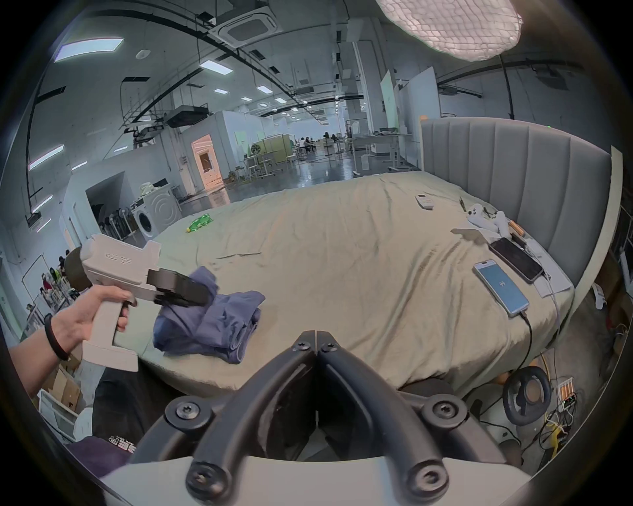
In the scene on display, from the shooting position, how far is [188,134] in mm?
5384

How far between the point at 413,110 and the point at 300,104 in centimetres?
510.8

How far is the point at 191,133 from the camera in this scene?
5389 millimetres

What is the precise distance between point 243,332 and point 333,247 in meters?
0.31

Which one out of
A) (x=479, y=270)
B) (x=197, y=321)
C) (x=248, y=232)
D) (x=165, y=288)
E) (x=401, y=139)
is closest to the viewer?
(x=165, y=288)

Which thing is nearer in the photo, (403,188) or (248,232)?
(248,232)

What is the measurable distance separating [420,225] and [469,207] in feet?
0.89

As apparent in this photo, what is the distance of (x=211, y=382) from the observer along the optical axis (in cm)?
22.7

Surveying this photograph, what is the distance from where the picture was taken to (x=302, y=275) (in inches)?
16.53

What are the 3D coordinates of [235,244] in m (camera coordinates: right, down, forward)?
(-0.286, -0.032, 0.619)

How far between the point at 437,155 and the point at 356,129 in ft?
21.76

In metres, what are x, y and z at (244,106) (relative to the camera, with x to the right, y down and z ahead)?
(-2.848, -5.817, 5.571)

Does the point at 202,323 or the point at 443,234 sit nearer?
the point at 202,323

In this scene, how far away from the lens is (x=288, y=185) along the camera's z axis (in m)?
3.72

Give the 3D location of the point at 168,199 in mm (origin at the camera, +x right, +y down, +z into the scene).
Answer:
(-2309, -843, 2239)

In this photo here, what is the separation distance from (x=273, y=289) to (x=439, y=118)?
112.7 centimetres

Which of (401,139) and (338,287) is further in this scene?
(401,139)

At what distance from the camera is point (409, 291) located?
0.32 metres

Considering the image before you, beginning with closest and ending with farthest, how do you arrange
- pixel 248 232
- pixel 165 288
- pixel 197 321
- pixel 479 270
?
1. pixel 165 288
2. pixel 197 321
3. pixel 479 270
4. pixel 248 232

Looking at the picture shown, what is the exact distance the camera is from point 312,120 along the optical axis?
6.06 metres

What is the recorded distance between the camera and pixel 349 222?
0.59 metres

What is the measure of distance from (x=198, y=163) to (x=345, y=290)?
8331 mm

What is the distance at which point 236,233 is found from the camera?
70.3 centimetres
